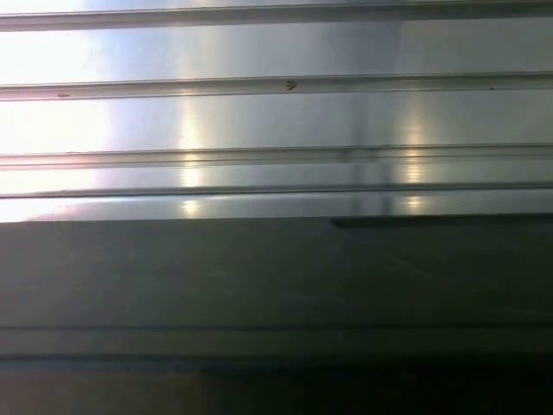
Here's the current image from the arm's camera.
Distance of the surface at (228, 152) from the lens?
A) 0.142 metres
B) 0.208 metres
C) 0.304 metres
D) 0.097 metres
Answer:
B
How far is the surface at (336, 27) to the surface at (441, 191)?
A) 0.059 metres
B) 0.238 metres
C) 0.118 metres
Answer:
C
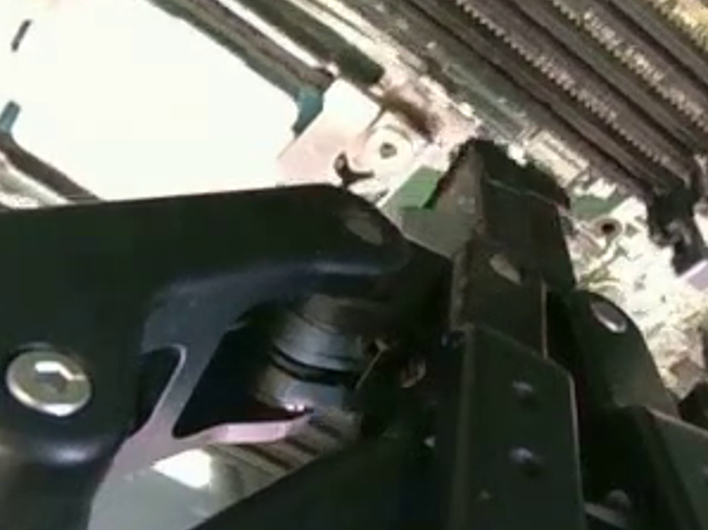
Distance of the surface at (447, 89) from the lens?
A) 0.313 metres
B) 0.159 metres
Answer:
B
How far is the surface at (637, 98) to the surface at (561, 131) (metres)?
Answer:
0.015 metres
